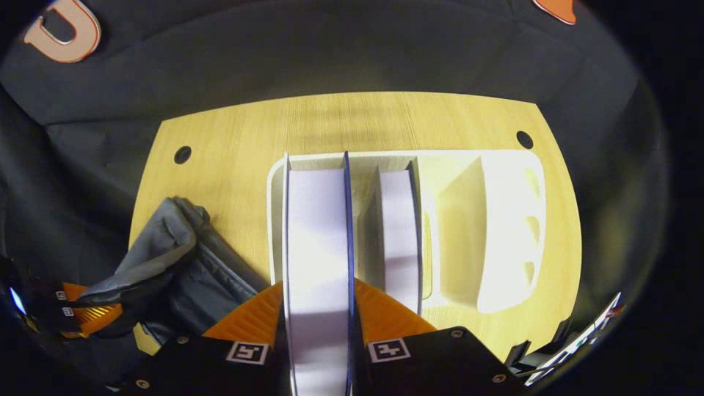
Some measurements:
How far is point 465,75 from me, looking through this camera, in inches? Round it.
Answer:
About 17in.
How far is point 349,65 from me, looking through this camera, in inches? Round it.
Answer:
About 17in.
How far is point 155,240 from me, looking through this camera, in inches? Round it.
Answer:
About 13in.
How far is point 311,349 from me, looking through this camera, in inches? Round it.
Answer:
About 4in.
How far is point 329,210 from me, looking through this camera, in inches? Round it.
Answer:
About 5in.
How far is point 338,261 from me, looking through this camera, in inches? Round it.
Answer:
About 5in.
